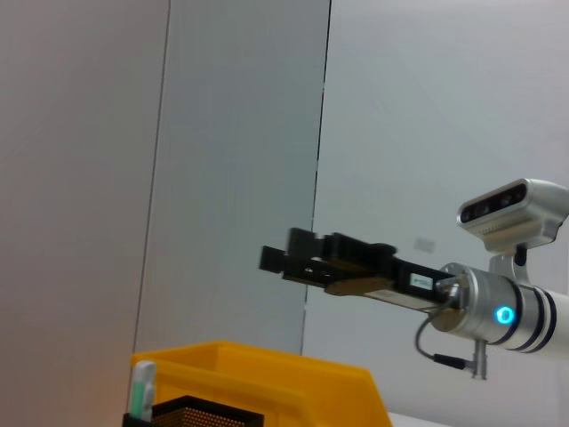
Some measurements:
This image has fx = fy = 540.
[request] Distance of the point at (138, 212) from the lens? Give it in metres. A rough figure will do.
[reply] About 0.59 metres
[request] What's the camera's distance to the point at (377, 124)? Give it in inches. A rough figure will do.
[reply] About 35 inches
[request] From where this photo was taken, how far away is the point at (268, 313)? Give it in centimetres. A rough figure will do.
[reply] About 82 centimetres
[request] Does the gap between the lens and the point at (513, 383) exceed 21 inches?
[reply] Yep
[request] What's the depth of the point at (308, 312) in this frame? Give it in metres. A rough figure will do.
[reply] About 0.92 metres
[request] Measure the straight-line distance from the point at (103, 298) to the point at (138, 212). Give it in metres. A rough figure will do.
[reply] About 0.10 metres
